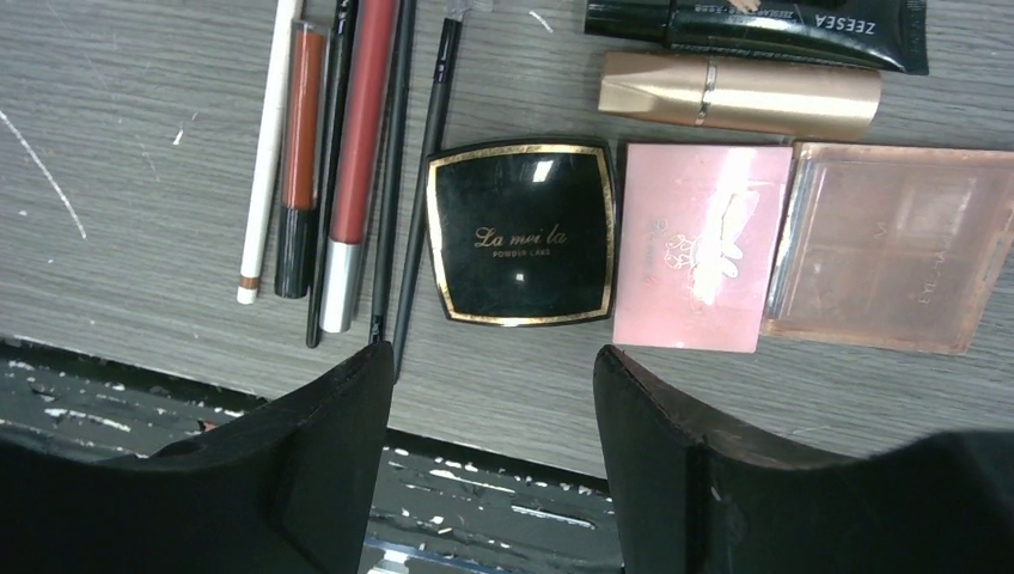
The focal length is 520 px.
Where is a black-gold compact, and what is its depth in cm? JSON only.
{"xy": [523, 233], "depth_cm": 17.7}
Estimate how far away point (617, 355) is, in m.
0.13
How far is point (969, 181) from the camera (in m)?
0.16
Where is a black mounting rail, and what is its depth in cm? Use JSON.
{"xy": [478, 477], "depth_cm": 24.1}
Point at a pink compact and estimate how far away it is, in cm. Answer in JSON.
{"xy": [703, 245], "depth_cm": 17.6}
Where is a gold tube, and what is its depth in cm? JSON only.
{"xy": [741, 96], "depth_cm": 15.2}
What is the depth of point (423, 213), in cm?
19.9
